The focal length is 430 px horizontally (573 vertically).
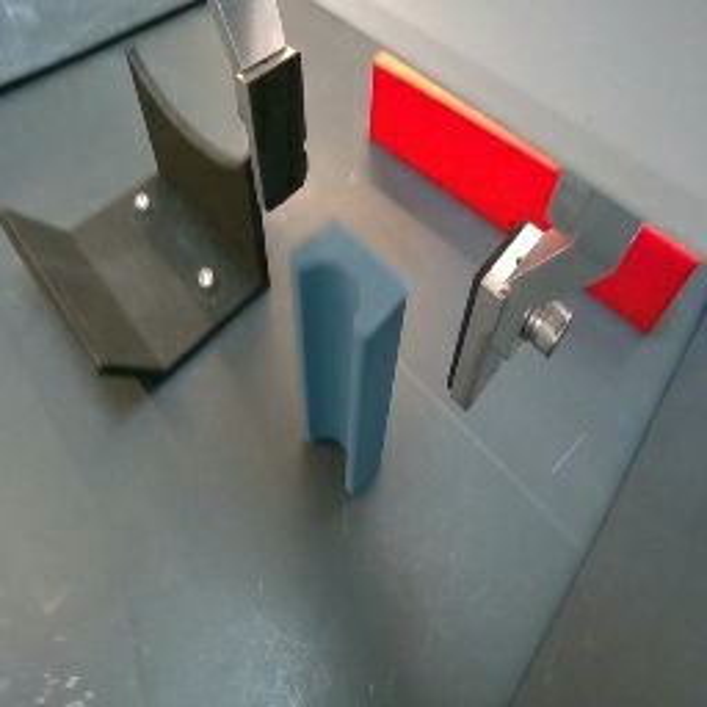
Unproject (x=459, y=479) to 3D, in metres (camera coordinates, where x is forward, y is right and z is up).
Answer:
(0.224, 0.060, -0.049)

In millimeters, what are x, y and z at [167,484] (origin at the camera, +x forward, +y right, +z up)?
(218, -91, -50)

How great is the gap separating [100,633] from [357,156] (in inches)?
11.31

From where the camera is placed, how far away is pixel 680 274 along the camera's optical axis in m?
0.240

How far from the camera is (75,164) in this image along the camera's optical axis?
33.0 cm

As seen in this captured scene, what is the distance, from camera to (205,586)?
19.7cm

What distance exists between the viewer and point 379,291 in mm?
146

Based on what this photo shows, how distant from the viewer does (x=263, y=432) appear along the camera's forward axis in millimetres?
233

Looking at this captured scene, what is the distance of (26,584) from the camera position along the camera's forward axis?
19.6cm

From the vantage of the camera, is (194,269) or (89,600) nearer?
(89,600)

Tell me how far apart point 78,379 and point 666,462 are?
314mm

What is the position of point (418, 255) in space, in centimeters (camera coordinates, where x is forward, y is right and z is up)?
(29.6, 5.0, 5.0)

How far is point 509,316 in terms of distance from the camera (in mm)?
106

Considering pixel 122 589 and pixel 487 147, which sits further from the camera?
pixel 487 147

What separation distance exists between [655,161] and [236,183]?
0.208m

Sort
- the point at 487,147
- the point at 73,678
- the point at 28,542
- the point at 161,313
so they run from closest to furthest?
the point at 73,678 → the point at 28,542 → the point at 161,313 → the point at 487,147

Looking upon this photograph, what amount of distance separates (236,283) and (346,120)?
0.165 meters

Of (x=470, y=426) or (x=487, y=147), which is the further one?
(x=487, y=147)

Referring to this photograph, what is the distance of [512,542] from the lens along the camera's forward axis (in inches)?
8.26

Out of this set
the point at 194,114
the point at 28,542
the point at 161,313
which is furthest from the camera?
the point at 194,114

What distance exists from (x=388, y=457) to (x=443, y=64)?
17.2cm

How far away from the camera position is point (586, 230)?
84 millimetres

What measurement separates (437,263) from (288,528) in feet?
0.539
